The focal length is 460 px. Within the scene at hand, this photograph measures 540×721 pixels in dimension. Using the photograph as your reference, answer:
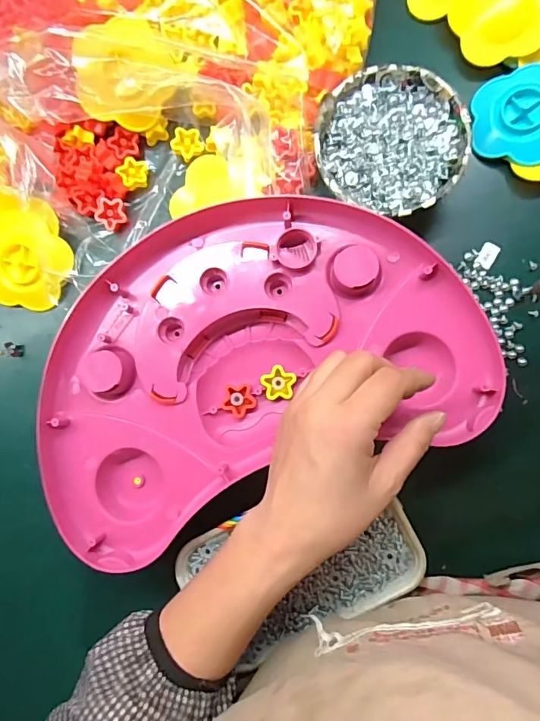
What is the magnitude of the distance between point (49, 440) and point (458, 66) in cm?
45.0

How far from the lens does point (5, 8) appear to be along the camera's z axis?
370mm

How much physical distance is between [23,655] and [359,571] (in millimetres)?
351

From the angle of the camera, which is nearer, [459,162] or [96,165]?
[459,162]

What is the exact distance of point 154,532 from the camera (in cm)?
34.4

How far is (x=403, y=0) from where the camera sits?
1.290 feet

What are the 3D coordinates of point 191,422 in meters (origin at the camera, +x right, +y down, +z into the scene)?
(-0.060, 0.047, 0.350)

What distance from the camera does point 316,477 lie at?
253 millimetres

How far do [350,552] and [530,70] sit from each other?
407mm

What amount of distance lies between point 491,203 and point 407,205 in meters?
0.08

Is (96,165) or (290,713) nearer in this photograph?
(290,713)

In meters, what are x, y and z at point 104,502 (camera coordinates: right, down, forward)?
(-0.129, 0.111, 0.356)

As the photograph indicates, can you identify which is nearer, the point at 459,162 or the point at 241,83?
the point at 459,162

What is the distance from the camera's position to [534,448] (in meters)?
0.37

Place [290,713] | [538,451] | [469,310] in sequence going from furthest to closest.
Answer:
1. [538,451]
2. [469,310]
3. [290,713]

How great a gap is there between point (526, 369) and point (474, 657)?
0.23 metres

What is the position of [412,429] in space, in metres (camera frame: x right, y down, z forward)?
(0.087, 0.042, 0.279)

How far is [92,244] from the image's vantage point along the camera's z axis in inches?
15.50

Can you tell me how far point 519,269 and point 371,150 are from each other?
153 millimetres

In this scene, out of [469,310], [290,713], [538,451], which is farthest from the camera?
[538,451]

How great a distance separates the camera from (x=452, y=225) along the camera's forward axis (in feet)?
1.25

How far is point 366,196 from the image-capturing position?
0.35 meters

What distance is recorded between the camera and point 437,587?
0.35 metres
